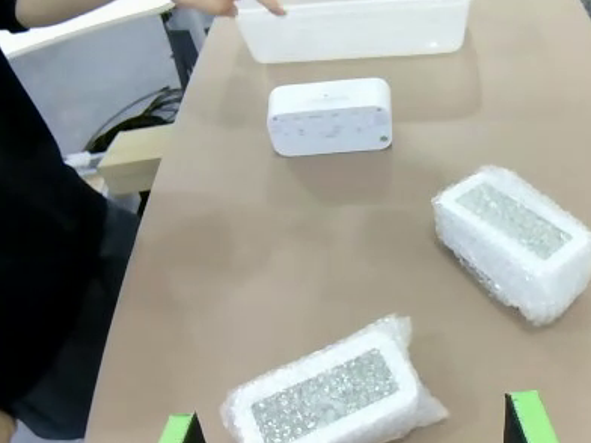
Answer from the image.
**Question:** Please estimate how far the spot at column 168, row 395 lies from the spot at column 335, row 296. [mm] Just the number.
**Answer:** 184

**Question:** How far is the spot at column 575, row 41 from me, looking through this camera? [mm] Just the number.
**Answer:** 685

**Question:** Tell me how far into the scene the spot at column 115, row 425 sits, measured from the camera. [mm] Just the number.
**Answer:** 474

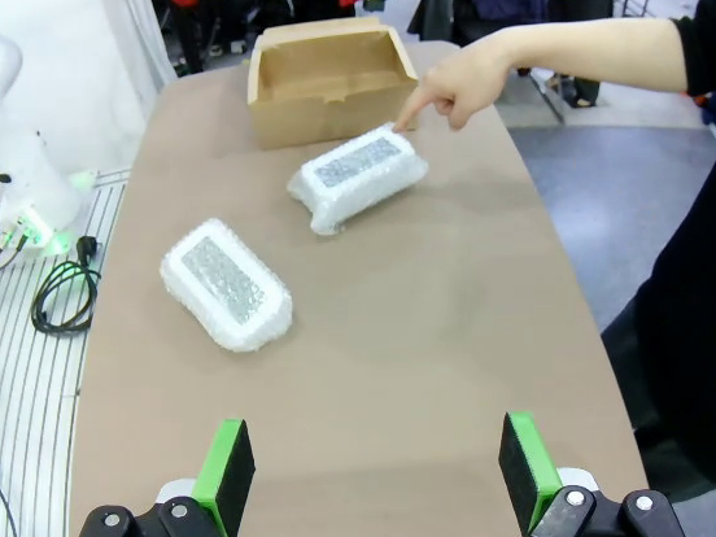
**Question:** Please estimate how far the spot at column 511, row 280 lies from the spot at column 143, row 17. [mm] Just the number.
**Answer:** 2026

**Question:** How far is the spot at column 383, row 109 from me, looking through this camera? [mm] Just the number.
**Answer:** 661

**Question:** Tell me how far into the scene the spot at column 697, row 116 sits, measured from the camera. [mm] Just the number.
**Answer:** 2216

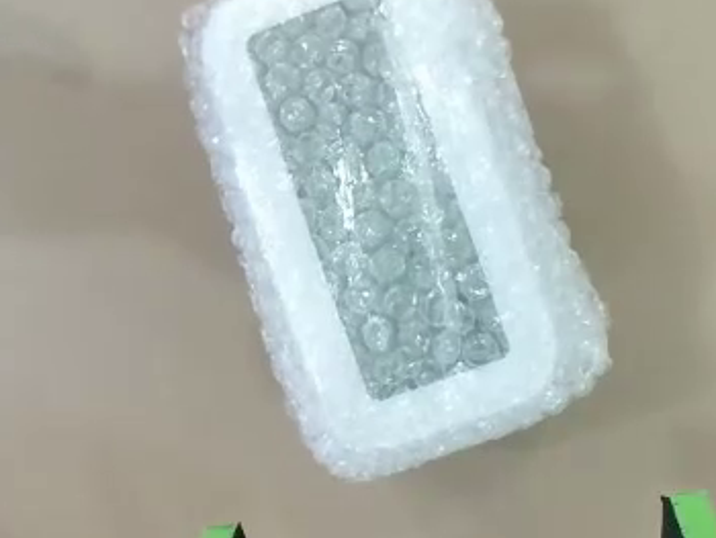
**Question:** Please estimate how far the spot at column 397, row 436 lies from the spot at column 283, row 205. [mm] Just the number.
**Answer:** 70

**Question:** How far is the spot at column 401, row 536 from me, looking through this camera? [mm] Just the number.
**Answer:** 286

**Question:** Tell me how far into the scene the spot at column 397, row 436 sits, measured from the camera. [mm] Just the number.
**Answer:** 197

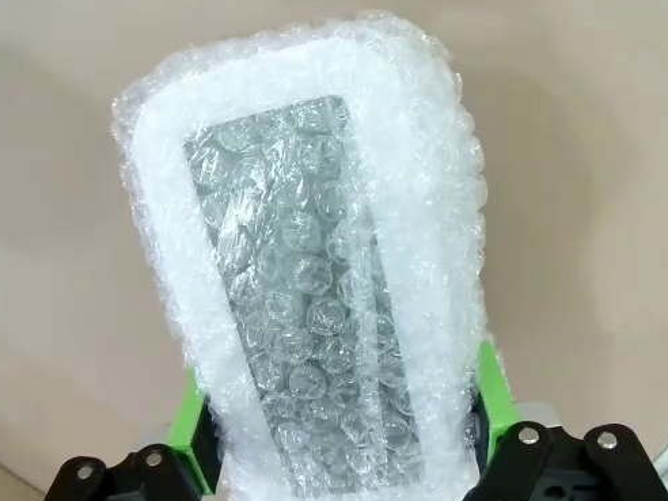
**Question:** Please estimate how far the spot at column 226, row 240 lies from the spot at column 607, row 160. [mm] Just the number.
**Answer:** 130

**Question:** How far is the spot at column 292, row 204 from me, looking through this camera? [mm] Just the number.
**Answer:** 114

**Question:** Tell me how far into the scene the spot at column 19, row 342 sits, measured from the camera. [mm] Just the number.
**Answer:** 224

